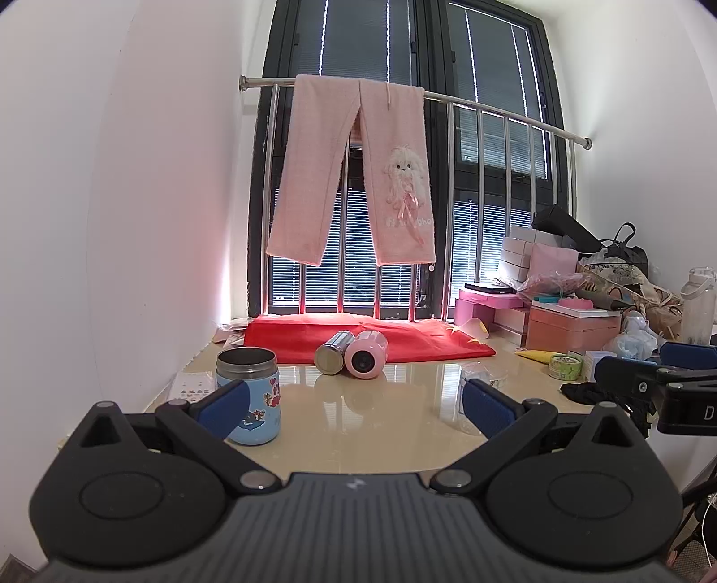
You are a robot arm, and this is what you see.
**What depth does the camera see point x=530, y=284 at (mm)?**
883 millimeters.

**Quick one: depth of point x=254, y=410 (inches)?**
15.0 inches.

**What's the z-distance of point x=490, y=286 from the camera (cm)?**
111.5 centimeters.

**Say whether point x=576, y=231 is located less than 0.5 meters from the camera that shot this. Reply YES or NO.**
NO.

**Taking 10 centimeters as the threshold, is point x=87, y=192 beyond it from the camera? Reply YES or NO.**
YES.

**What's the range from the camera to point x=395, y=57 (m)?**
1.175 meters.

